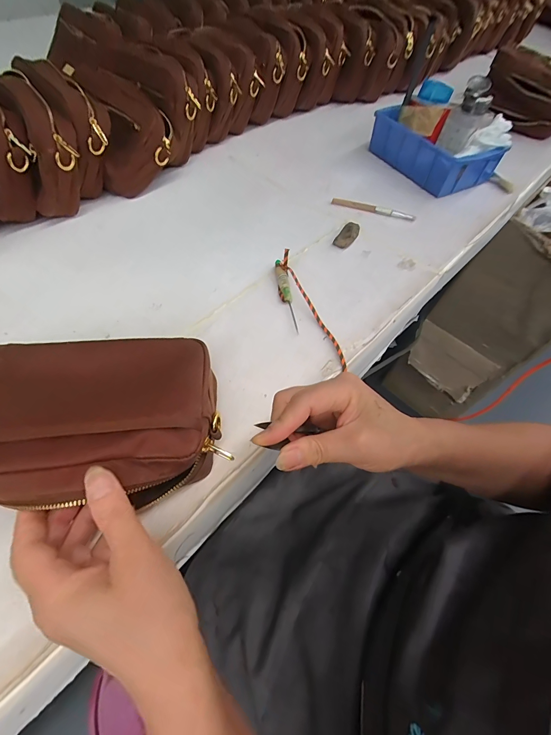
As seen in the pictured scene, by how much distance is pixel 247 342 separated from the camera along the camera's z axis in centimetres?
37.0

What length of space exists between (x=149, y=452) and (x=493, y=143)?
68.1 cm

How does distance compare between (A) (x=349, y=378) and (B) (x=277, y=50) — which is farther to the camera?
(B) (x=277, y=50)

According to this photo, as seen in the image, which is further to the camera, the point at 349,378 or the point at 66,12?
the point at 66,12

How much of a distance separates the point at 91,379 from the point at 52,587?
134 millimetres

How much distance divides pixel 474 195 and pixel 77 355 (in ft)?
2.180

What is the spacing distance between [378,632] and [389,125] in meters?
0.722

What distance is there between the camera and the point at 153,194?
1.728 ft

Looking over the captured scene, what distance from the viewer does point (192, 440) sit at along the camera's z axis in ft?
0.796

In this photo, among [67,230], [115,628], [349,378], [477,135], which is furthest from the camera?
[477,135]

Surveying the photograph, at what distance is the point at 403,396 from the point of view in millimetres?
1211

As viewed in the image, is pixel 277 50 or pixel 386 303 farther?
pixel 277 50

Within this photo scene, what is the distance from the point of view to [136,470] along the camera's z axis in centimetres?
23.5

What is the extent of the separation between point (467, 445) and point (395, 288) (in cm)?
23.7

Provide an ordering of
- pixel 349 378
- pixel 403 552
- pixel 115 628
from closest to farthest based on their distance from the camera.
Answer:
pixel 115 628 → pixel 349 378 → pixel 403 552

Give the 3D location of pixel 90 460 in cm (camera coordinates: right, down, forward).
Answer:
(-12.4, 6.2, 22.4)

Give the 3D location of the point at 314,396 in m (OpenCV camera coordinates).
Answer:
(0.027, 0.020, 0.233)

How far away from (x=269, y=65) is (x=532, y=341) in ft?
2.566

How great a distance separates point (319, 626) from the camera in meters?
0.363

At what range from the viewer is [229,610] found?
0.414m

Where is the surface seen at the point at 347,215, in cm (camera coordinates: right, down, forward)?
(11.1, -23.5, 52.0)

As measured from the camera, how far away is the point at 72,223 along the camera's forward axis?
46.2 cm

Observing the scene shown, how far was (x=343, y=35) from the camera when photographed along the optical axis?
70.6 centimetres
